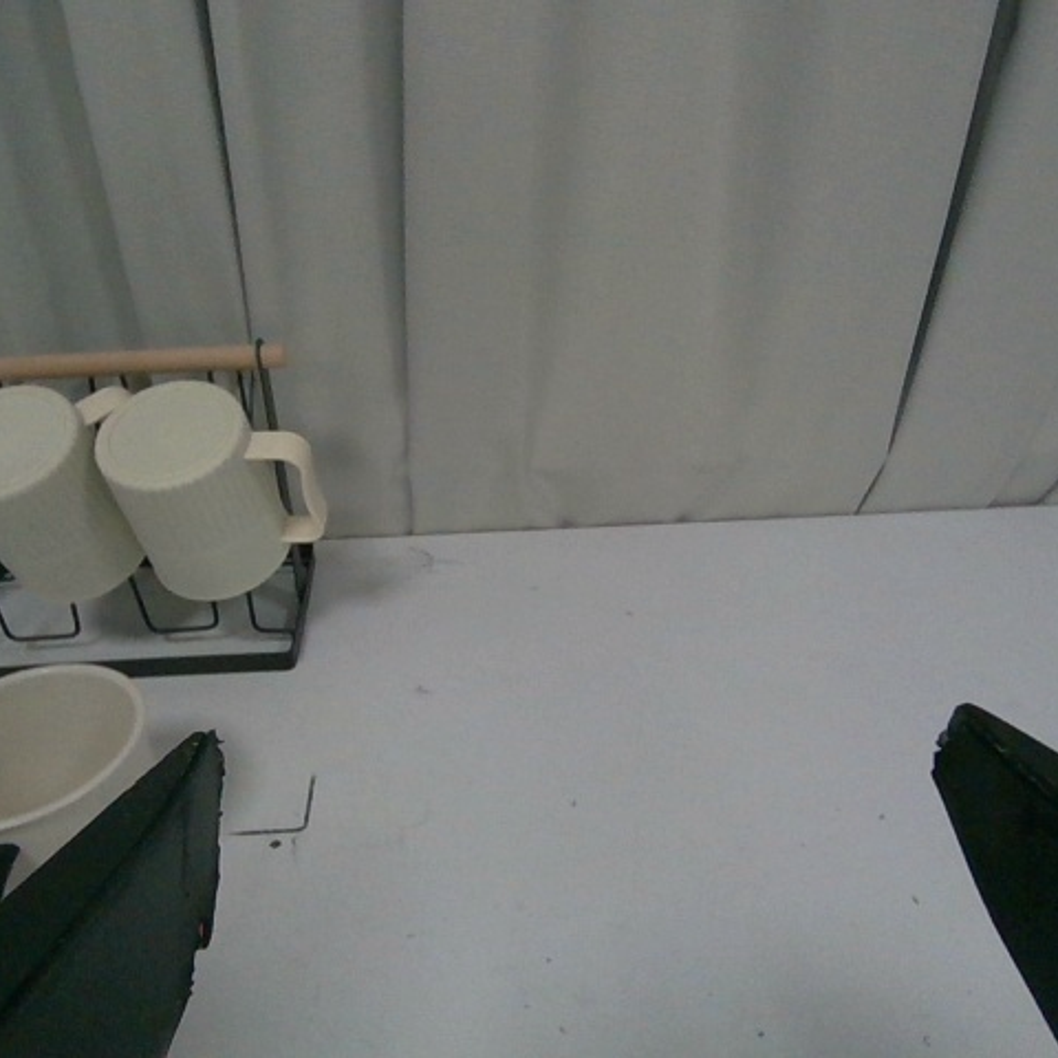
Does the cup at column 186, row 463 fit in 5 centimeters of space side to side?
no
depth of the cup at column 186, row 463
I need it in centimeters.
41.9
